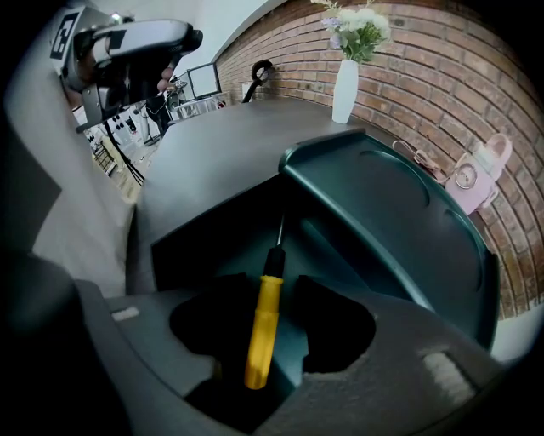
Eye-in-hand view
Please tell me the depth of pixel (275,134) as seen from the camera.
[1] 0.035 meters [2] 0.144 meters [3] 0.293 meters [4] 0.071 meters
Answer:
[3]
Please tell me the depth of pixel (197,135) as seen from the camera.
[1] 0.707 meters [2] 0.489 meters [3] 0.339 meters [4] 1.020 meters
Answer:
[3]
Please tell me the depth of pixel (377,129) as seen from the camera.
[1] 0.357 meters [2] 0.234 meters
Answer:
[1]
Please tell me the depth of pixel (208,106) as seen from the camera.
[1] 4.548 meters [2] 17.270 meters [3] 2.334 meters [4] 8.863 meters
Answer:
[3]
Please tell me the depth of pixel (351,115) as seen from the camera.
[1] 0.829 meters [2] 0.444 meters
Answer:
[2]
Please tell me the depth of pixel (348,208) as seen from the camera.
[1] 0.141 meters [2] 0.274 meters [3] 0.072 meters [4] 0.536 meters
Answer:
[3]
